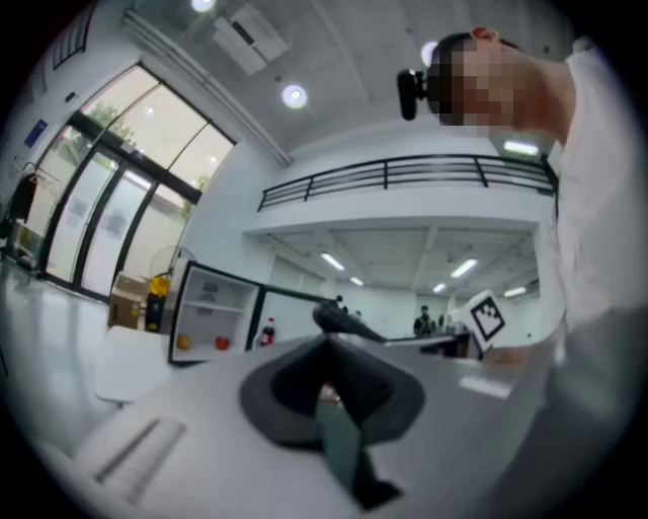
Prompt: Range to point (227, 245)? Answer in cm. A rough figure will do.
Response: 309

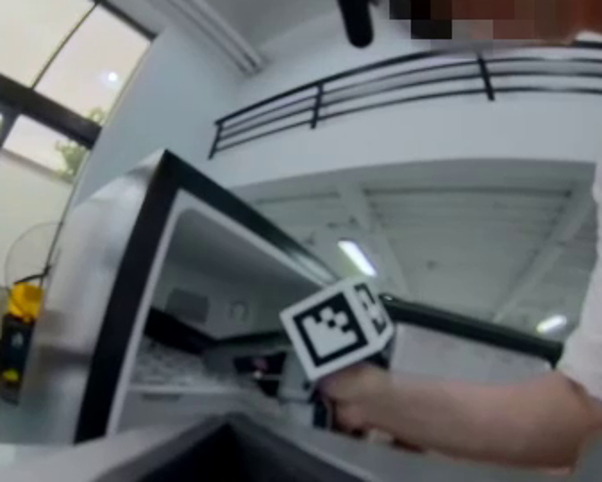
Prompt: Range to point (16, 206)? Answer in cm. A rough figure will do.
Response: 171

